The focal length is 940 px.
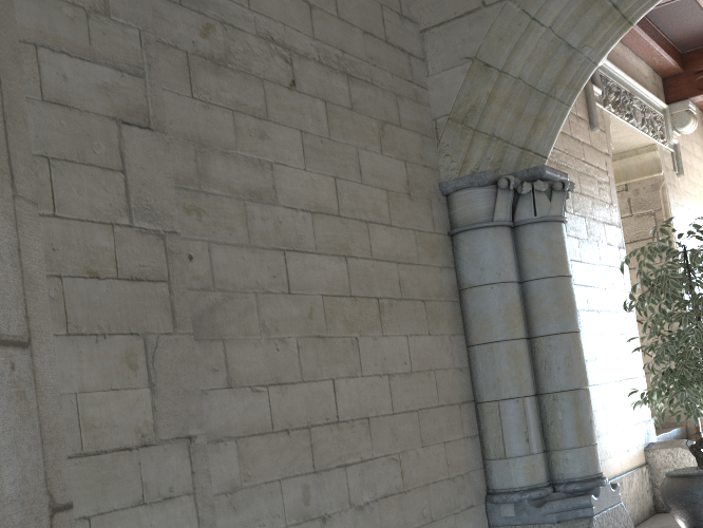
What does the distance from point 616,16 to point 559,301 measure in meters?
1.13

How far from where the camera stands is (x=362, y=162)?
3389 millimetres

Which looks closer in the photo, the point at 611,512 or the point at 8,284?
the point at 8,284

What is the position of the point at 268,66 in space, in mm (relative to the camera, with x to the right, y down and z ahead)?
(-259, -618, 3020)

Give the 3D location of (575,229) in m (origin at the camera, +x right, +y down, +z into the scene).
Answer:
(1.25, -0.19, 5.19)

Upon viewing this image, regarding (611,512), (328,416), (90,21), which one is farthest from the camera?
(611,512)

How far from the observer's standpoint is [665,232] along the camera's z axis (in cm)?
458

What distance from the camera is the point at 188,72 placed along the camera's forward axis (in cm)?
269

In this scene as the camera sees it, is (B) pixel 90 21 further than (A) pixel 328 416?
No

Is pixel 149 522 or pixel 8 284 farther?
pixel 149 522

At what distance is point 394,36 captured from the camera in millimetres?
3785

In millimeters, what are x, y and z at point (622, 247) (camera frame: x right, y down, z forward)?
(1706, -103, 5869)

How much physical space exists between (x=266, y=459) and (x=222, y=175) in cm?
82

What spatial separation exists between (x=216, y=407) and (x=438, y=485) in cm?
121

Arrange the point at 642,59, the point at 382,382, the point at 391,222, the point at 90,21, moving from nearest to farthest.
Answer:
the point at 90,21 < the point at 382,382 < the point at 391,222 < the point at 642,59

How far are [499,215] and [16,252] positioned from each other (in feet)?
7.25

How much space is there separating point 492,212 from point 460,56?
652mm

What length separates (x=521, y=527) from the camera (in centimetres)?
357

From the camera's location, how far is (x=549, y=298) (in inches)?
148

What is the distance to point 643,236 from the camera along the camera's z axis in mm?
7166

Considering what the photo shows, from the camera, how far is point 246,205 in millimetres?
2781

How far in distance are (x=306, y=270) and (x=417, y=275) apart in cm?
72

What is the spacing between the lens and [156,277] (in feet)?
7.91
